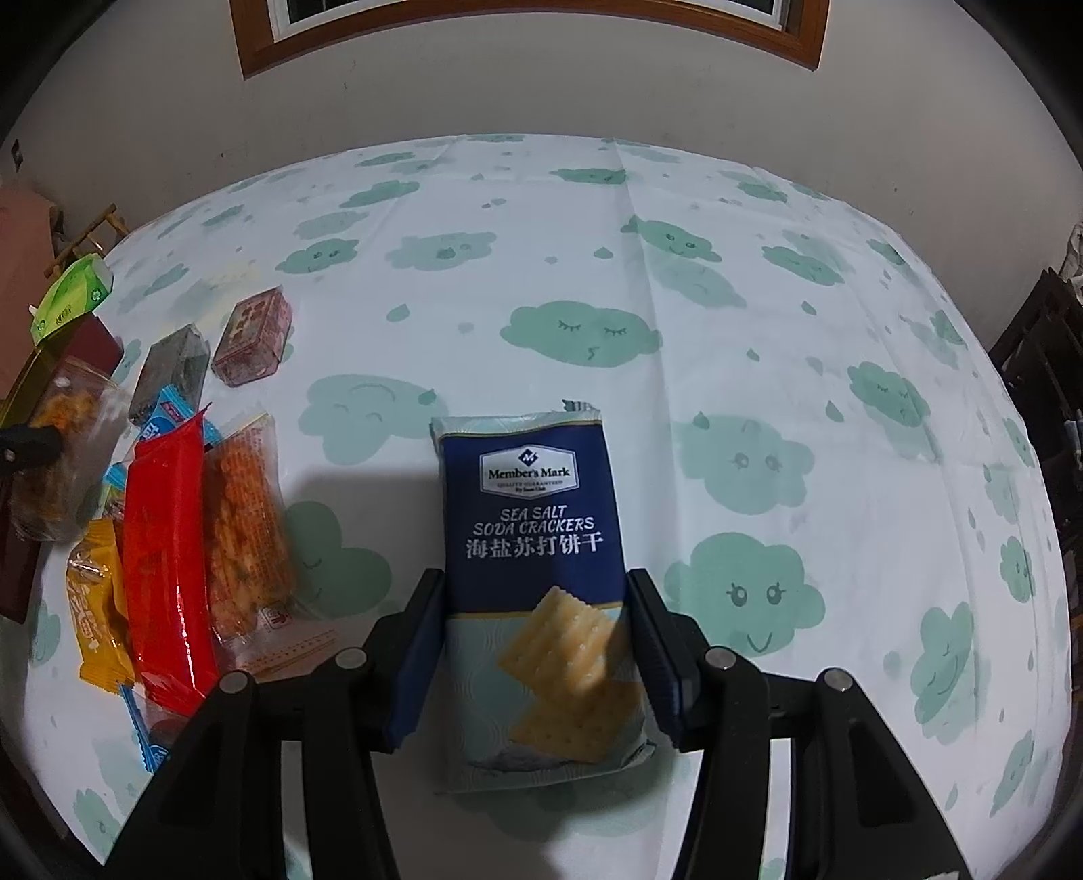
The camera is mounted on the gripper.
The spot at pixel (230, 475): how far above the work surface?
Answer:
1.7 centimetres
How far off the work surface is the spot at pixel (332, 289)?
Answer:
0.0 centimetres
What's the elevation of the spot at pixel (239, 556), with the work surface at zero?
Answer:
1.6 centimetres
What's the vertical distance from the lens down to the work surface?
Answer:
12.8 centimetres
